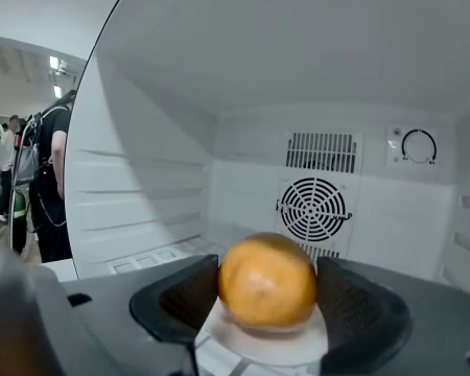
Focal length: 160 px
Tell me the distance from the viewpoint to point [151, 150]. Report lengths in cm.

18.7

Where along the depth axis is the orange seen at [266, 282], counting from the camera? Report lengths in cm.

7.6

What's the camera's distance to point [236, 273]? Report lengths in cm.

8.6

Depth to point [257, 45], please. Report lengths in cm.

10.3

